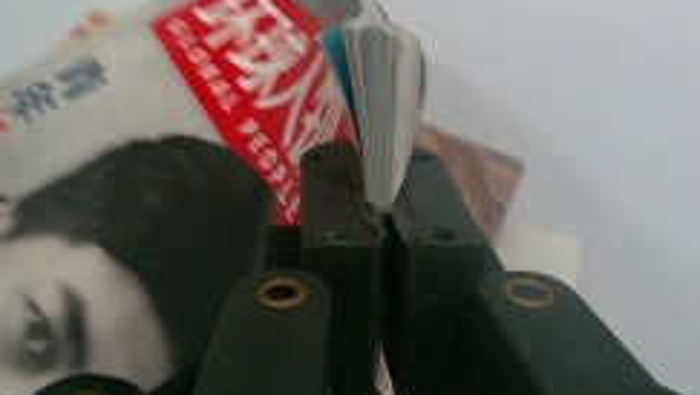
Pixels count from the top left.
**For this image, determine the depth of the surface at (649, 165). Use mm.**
249 millimeters

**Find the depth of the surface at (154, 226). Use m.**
0.203 meters

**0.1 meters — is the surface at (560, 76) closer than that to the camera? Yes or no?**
no

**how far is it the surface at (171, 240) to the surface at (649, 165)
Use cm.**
18.2 centimeters

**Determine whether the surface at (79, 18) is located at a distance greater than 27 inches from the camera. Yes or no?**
no

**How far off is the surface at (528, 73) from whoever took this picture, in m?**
0.274 meters

